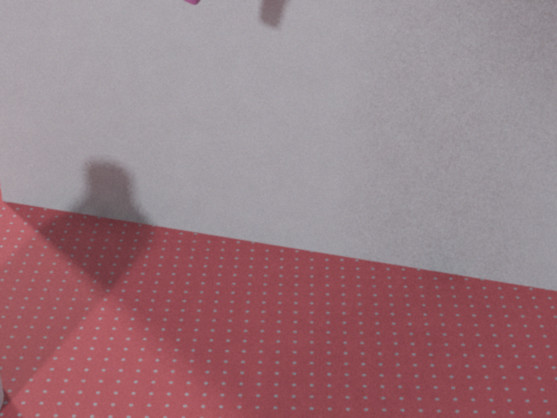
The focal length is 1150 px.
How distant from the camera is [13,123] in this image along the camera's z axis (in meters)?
0.719

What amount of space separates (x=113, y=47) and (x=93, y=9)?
25 mm

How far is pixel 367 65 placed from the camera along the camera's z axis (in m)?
0.630

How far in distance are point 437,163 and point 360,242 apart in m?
0.073

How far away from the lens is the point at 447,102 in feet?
2.057

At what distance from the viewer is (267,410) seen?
0.574m

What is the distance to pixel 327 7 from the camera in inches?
24.40

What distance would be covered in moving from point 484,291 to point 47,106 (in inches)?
11.29

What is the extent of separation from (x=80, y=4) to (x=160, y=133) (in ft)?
0.292

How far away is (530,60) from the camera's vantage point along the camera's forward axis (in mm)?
602

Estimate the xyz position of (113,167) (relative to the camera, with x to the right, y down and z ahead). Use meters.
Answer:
(-0.102, -0.026, 0.714)

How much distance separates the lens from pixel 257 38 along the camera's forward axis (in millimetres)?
641

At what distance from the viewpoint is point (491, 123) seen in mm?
626

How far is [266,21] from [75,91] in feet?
0.442

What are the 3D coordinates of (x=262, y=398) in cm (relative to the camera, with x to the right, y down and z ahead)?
(-0.8, 9.6, 58.2)

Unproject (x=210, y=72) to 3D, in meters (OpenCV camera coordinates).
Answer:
(-0.039, -0.079, 0.660)

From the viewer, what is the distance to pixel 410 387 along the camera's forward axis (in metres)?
0.590

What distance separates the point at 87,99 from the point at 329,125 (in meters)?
0.151
